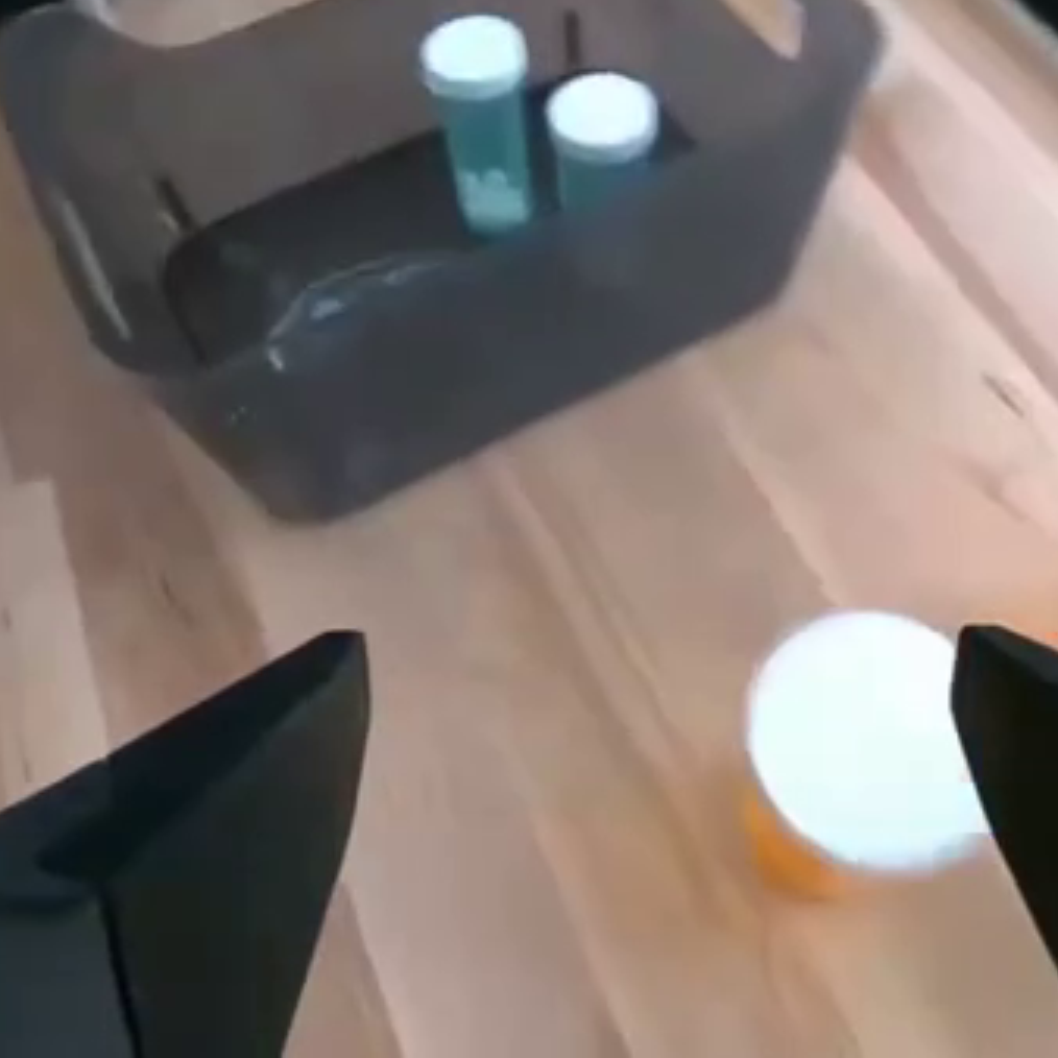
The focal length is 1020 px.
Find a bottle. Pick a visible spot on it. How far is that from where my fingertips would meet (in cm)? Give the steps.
Where the fingertips would meet: pixel (679, 666), depth ≈ 10.9 cm
Bottle: pixel (602, 114), depth ≈ 25.1 cm
Ahead = object depth − fingertip depth = 25.1 − 10.9 = 14.2 cm
Right of the fingertips ≈ -0.5 cm
Down from the fingertips ≈ -11.2 cm
Distance = √(ahead² + right² + down²) = √(14.2² + (-0.5)² + (-11.2)²) = 18.1 cm
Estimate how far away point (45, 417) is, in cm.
29.3
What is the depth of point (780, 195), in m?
0.26
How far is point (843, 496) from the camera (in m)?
0.27
